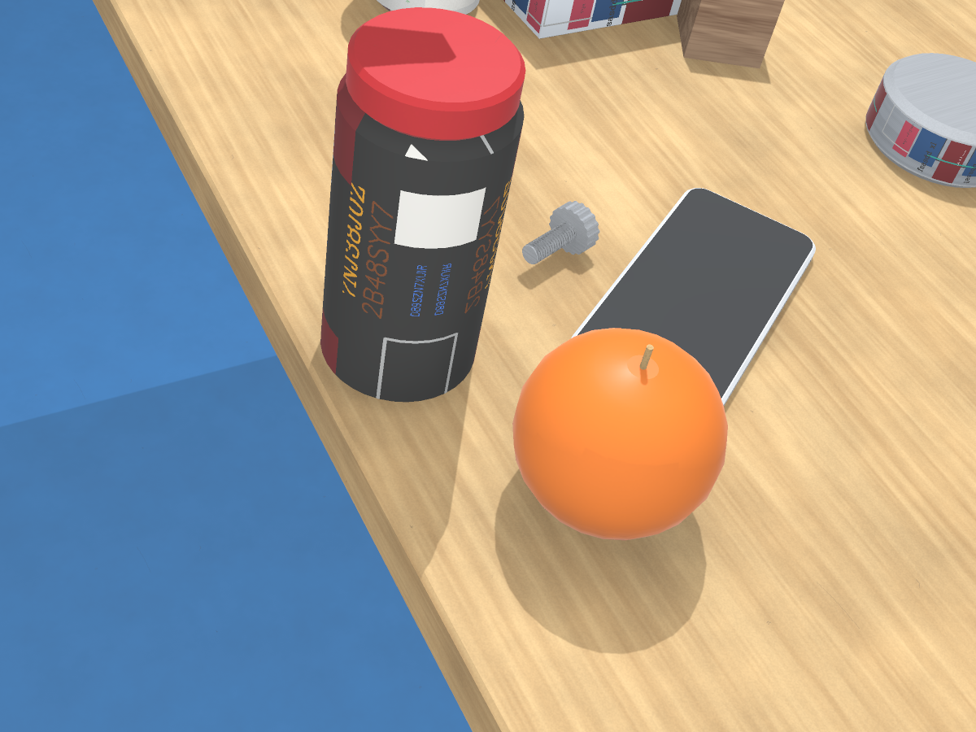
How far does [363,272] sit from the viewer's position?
0.431 metres

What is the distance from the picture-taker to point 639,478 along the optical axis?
0.404 meters

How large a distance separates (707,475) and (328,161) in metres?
0.266

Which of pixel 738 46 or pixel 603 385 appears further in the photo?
pixel 738 46

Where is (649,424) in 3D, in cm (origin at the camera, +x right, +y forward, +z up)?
(5.5, 40.3, -2.0)

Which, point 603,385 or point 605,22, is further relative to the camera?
point 605,22

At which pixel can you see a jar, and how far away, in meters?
[417,198], 0.399 meters

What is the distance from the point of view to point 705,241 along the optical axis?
1.871 ft

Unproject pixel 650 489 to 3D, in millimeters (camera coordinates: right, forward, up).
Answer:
(56, 406, -42)

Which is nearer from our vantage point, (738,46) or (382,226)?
(382,226)

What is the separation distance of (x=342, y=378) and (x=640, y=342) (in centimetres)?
12.5

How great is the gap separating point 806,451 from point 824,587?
0.067 meters

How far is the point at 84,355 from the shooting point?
5.200ft

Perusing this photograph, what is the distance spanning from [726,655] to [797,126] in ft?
1.147

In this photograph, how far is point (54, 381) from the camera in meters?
1.549

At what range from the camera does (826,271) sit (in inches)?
22.91

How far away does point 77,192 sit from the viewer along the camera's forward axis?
1.800m

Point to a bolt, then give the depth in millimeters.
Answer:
(564, 233), 547 millimeters

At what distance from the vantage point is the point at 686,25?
0.700 metres
